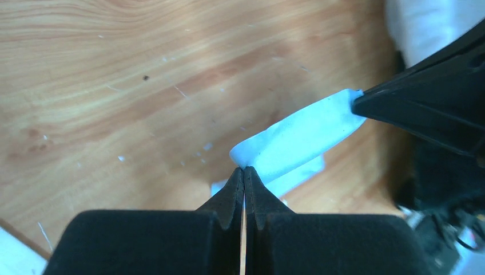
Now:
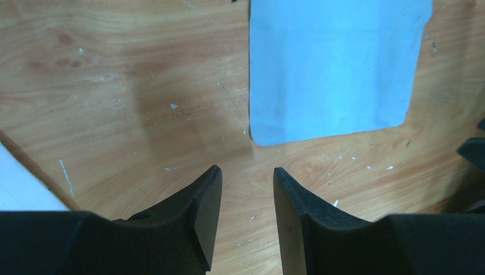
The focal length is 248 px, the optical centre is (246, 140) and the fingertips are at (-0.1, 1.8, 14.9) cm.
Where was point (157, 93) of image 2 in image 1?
[107, 152]
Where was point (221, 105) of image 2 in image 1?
[157, 147]
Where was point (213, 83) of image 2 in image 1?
[146, 134]
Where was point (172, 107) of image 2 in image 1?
[120, 160]
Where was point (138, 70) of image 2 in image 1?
[89, 140]
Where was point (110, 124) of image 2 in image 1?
[75, 184]
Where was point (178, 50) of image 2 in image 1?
[115, 119]
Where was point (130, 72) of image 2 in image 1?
[83, 142]
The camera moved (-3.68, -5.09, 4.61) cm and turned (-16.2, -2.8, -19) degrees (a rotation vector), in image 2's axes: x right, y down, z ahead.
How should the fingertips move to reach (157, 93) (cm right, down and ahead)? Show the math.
In image 1: (107, 152)
Lens distortion: small
Corrected for the turn = (107, 152) rotated by (16.2, 2.8, 19) degrees = (131, 37)
Disparity in y = 37 - 93 = -56 px
Pixels from centre = 37 - 140 = -103 px
Depth = (focal length * move down - pixels from centre * move ahead) / disparity = (248 * (-5.09) - (-103) * 4.61) / (-56) = (-1262.32 - (-474.83)) / (-56) = -787.49 / (-56) = 14.1 cm
Right of the camera = (x - centre x) * depth / focal length = (157 - 246) * 14.1 / 248 = -5.1 cm
Down from the camera = (y - centre y) * depth / focal length = (93 - 140) * 14.1 / 248 = -2.7 cm
From the fingertips = (right, down, depth) - fingertips = (-5.1, -2.7, 14.1) - (-0.1, 1.8, 14.9) = (-5.0, -4.5, -0.8) cm
Between the fingers? no
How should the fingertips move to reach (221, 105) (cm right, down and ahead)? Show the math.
In image 1: (157, 147)
Lens distortion: small
Corrected for the turn = (157, 147) rotated by (16.2, 2.8, 19) degrees = (181, 48)
Disparity in y = 48 - 105 = -57 px
Pixels from centre = 48 - 140 = -92 px
Depth = (focal length * move down - pixels from centre * move ahead) / disparity = (248 * (-5.09) - (-92) * 4.61) / (-57) = (-1262.32 - (-424.12)) / (-57) = -838.2 / (-57) = 14.7 cm
Right of the camera = (x - centre x) * depth / focal length = (221 - 246) * 14.7 / 248 = -1.5 cm
Down from the camera = (y - centre y) * depth / focal length = (105 - 140) * 14.7 / 248 = -2.1 cm
From the fingertips = (right, down, depth) - fingertips = (-1.5, -2.1, 14.7) - (-0.1, 1.8, 14.9) = (-1.4, -3.9, -0.2) cm
Between the fingers? no
